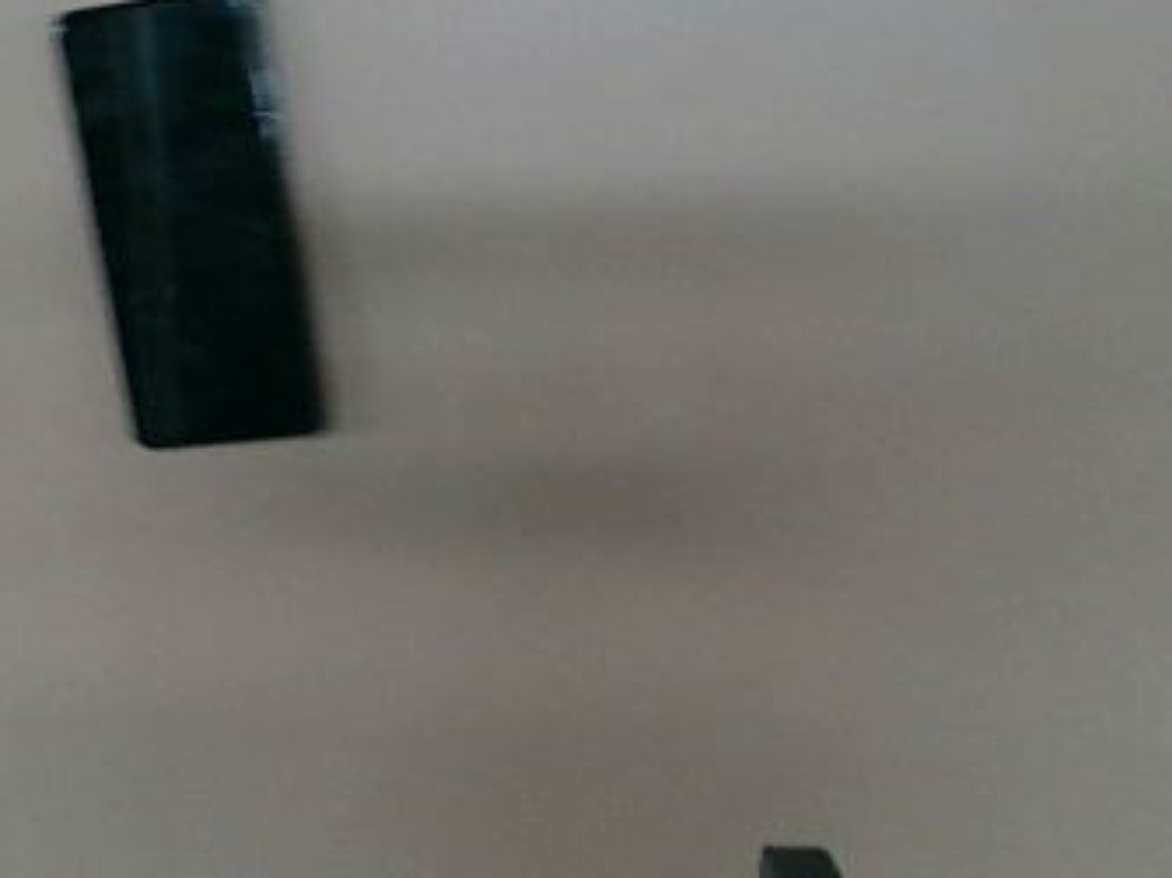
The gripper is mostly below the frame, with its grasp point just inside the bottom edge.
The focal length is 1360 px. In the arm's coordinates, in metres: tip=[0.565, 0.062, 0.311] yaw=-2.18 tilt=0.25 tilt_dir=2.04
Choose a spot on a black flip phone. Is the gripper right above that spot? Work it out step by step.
Black flip phone: at (176, 110)
Going straight down, the gripper lands at: (526, 261)
Offset right in the image ≈ -0.118 m
Offset up in the image ≈ 0.053 m
Image right, in the arm's axes = (cos(yaw), sin(yaw)) = (cos(-2.18), sin(-2.18)) = (-0.572, -0.820)
Image up, in the arm's axes = (-sin(yaw), cos(yaw)) = (0.820, -0.572)
Move = offset right × image right + offset up × image up = -0.118 × (-0.572, -0.820) + 0.053 × (0.820, -0.572) = (0.111, 0.066) m
New position = tip + move = (0.565, 0.062) + (0.111, 0.066) = (0.676, 0.128) m
Length of the move = √(0.111² + 0.066²) = 0.129 m
Lined up (within 0.02 m)? 0.129 ≥ 0.02, so no
